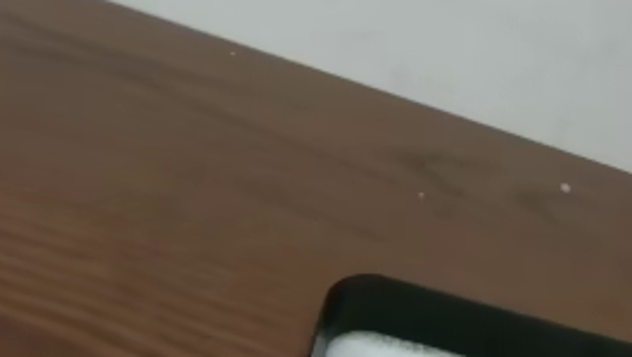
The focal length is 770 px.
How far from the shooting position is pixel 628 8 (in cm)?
53.8

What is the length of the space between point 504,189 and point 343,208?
128 mm

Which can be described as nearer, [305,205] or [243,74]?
[305,205]

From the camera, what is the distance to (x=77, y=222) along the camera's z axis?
399mm

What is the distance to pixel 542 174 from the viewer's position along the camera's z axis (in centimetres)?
55.0

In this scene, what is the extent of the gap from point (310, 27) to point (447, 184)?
17.9 cm

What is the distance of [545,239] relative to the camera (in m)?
0.474

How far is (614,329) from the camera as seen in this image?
0.403 meters

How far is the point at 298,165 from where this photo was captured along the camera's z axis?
487 millimetres

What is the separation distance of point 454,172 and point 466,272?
0.115 m

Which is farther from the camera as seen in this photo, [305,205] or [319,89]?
[319,89]

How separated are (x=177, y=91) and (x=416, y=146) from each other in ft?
0.534

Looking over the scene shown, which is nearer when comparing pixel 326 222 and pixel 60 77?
pixel 326 222

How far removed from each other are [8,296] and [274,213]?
0.142 m

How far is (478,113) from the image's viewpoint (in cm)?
60.3

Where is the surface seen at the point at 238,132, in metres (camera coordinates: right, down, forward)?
(-0.046, -0.028, 0.511)

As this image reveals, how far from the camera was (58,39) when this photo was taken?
56.8 cm

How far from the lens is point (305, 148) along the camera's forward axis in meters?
0.510

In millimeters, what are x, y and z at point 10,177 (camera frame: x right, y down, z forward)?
(-148, 1, 420)

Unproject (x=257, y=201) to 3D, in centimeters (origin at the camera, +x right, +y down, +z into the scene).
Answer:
(-3.0, 1.3, 44.7)

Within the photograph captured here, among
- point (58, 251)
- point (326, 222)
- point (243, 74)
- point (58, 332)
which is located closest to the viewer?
point (58, 332)

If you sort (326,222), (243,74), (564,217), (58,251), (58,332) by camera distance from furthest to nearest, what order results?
(243,74) > (564,217) > (326,222) > (58,251) > (58,332)

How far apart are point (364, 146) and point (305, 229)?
11.5 centimetres
